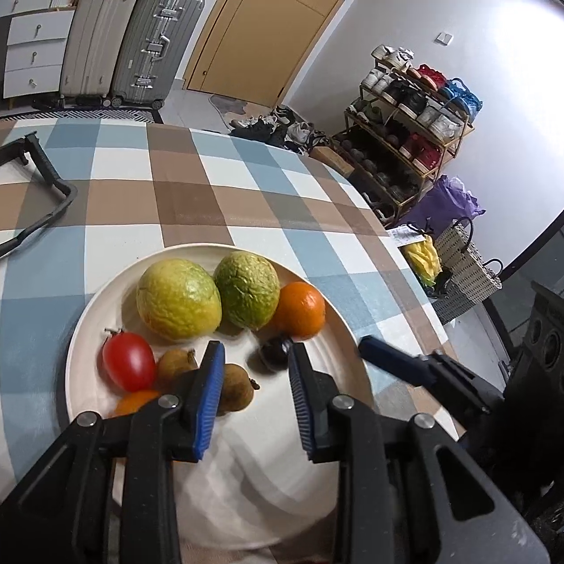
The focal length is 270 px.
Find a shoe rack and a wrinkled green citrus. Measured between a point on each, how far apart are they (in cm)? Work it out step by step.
Shoe rack: pixel (412, 134), depth ≈ 116.1 cm
Wrinkled green citrus: pixel (247, 289), depth ≈ 16.5 cm
Offset in the image plane ≈ 116.3 cm
Depth offset = 116.1 - 16.5 = 99.6 cm
Total distance = sqrt(offset in the image plane^2 + depth offset^2) = sqrt(116.3^2 + 99.6^2) = 153.1 cm
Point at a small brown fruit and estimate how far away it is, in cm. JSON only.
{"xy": [237, 388], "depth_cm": 13.8}
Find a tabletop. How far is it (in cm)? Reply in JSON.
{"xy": [194, 178], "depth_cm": 28.2}
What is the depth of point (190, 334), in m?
0.146
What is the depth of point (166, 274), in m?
0.142
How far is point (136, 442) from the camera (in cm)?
6.1
